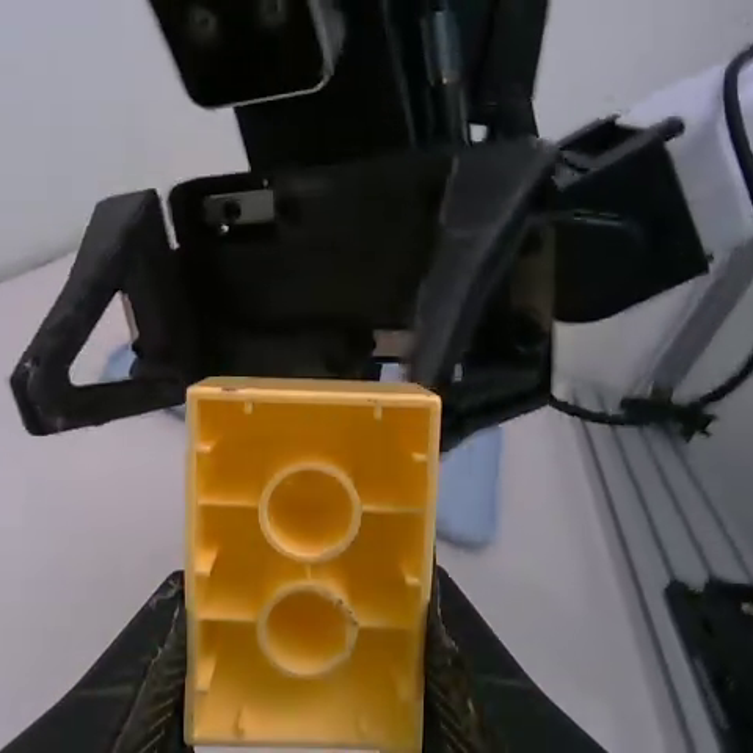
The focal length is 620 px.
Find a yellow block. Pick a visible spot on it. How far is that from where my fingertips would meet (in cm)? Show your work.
Where the fingertips would meet: pixel (289, 604), depth ≈ 9.5 cm
Yellow block: pixel (312, 479), depth ≈ 8.4 cm
Ahead = object depth - fingertip depth = 8.4 - 9.5 = -1.1 cm
Right of the fingertips ≈ 0.3 cm
Down from the fingertips ≈ -2.1 cm
Total distance = sqrt(ahead^2 + right^2 + down^2) = sqrt((-1.1)^2 + 0.3^2 + (-2.1)^2) = 2.4 cm
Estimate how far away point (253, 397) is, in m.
0.084
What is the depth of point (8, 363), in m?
0.545
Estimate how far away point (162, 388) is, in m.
0.175
